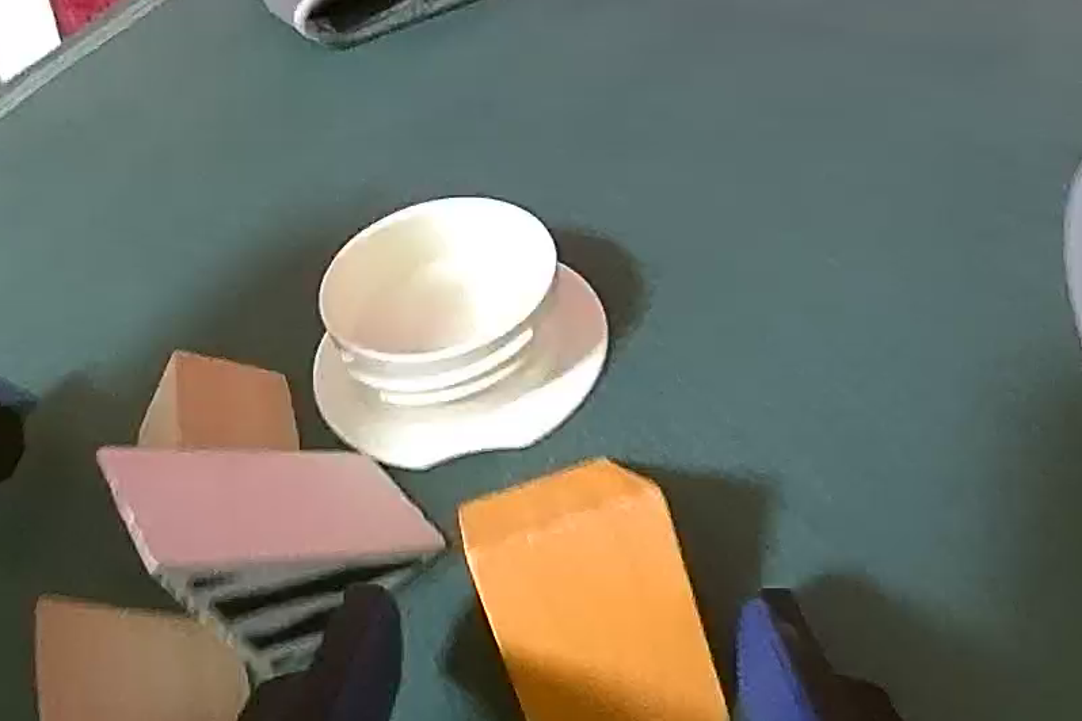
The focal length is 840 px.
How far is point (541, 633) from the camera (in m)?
0.12
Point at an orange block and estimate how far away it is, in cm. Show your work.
Pixel: (574, 554)
Edges: (500, 653), (690, 589)
Apparent size = √((690 − 500)² + (653 − 589)²) = 200 px
Real size ≈ 2.9 cm
Depth = focal length × real size ÷ apparent size = 840 × 2.9 ÷ 200 = 12.2 cm
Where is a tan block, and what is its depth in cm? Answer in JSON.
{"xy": [205, 401], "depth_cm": 15.5}
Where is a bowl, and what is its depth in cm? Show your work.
Pixel: (430, 297)
Edges: (329, 336), (553, 243)
Apparent size = √((553 − 329)² + (336 − 243)²) = 243 px
Real size ≈ 4.8 cm
Depth = focal length × real size ÷ apparent size = 840 × 4.8 ÷ 243 = 16.6 cm
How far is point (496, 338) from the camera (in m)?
0.15
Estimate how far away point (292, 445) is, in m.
0.17
